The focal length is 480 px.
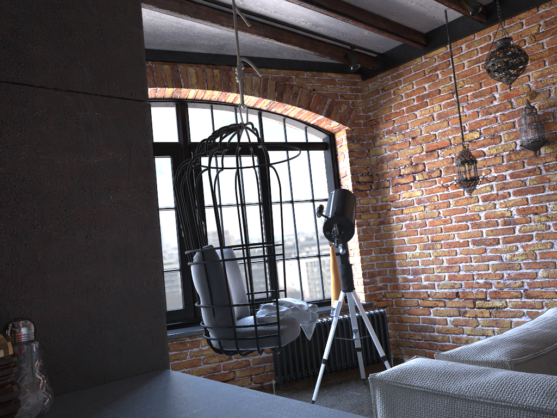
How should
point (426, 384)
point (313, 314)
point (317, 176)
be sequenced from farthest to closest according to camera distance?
1. point (317, 176)
2. point (313, 314)
3. point (426, 384)

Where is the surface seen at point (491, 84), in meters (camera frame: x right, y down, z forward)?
(1.61, -0.96, 3.65)

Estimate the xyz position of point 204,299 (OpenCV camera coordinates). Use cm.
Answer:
(-35, 42, 230)

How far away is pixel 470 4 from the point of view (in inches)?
128

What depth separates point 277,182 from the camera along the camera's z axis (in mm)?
42452

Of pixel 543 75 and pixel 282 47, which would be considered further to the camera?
pixel 282 47

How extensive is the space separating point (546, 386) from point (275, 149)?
3531 millimetres

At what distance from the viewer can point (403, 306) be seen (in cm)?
428

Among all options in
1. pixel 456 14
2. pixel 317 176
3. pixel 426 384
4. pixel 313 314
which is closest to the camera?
pixel 426 384

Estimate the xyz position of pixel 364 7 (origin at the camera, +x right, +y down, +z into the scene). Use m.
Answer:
(0.62, -1.47, 3.48)

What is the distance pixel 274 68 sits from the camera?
421cm

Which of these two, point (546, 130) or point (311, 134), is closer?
point (546, 130)

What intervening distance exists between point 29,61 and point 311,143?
12.8ft

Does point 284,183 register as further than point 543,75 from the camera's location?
Yes

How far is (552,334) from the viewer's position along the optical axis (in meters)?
1.73

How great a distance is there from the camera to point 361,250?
4372 mm

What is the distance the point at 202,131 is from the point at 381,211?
39228 mm

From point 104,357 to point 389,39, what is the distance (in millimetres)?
3875

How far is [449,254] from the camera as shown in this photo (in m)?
3.94

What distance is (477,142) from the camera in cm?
374

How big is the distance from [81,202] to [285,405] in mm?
483

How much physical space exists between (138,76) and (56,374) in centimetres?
54

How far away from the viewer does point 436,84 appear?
400 centimetres
